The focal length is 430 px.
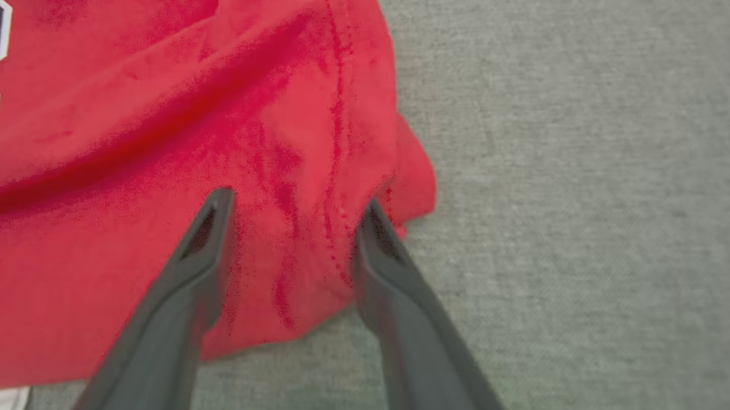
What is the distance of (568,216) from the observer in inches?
4.80

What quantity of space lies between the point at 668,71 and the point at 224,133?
0.459 ft

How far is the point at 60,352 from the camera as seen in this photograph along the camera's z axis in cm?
10.5

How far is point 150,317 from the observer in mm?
71

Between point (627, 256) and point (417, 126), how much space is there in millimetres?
64

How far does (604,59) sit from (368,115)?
0.085m

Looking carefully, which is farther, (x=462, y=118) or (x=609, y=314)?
(x=462, y=118)

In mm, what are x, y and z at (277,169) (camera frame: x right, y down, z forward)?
(-24, -10, 118)

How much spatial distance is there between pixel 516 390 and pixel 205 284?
7.3 cm

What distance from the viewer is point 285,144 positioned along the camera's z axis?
0.118 metres

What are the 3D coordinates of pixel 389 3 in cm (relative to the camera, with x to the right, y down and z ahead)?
(1.0, -7.7, 16.2)

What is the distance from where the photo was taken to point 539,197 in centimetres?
12.4

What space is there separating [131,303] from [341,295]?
0.057m

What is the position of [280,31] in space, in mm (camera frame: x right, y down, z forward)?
(-25, -53, 125)

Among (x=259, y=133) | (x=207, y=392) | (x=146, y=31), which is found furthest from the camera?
(x=146, y=31)

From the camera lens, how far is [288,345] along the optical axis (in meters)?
0.108

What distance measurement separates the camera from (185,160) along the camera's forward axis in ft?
0.406

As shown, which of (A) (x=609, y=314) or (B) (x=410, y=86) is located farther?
(B) (x=410, y=86)

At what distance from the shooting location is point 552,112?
13.7cm

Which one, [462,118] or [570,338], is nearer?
[570,338]

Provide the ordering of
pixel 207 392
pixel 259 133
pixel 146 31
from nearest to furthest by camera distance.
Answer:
pixel 207 392 < pixel 259 133 < pixel 146 31

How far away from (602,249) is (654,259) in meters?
0.012

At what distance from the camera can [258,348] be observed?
108mm
